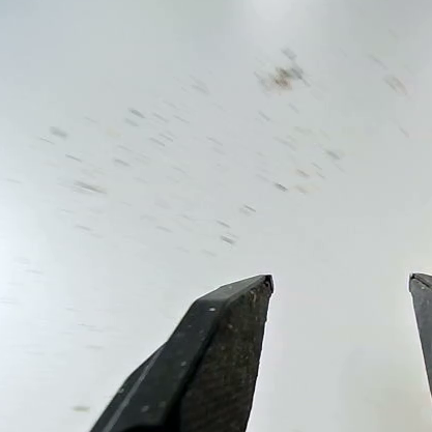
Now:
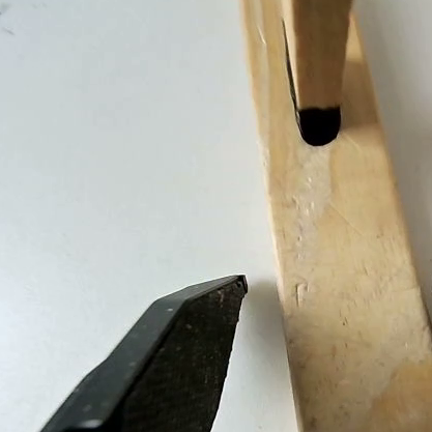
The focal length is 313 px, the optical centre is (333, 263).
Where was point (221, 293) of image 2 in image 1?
on the gripper
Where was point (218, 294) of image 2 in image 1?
on the gripper
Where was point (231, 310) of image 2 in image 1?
on the gripper
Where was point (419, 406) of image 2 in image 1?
out of view
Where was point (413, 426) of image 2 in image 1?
out of view
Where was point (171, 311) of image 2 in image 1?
on the gripper
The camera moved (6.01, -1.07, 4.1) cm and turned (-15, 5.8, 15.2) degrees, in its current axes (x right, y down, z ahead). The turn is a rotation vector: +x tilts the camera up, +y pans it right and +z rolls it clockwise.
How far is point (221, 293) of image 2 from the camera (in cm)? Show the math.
Same point in image 1: it moves with the camera, so can't triangulate
Estimated depth: about 8.6 cm
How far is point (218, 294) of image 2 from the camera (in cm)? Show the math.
Same point in image 1: it moves with the camera, so can't triangulate
Estimated depth: about 8.4 cm
